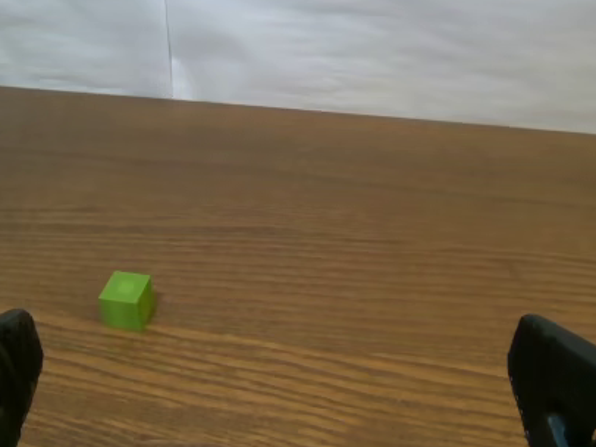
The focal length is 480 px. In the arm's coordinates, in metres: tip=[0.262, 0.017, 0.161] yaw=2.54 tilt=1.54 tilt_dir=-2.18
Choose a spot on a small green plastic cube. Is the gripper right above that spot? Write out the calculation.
Small green plastic cube: pixel (125, 299)
Going straight down, the gripper lands: below the image
Gap right in the image ≈ -0.092 m
Gap up in the image ≈ 0.157 m
Image right, in the arm's axes = (cos(yaw), sin(yaw)) = (cos(2.54), sin(2.54)) = (-0.824, 0.566)
Image up, in the arm's axes = (-sin(yaw), cos(yaw)) = (-0.566, -0.824)
Move = gap right × image right + gap up × image up = -0.092 × (-0.824, 0.566) + 0.157 × (-0.566, -0.824) = (-0.013, -0.181) m
Target = tip + move = (0.262, 0.017) + (-0.013, -0.181) = (0.249, -0.164) m
Distance to move = √((-0.013)² + (-0.181)²) = 0.181 m
Lined up (within 0.02 m)? 0.181 ≥ 0.02, so no
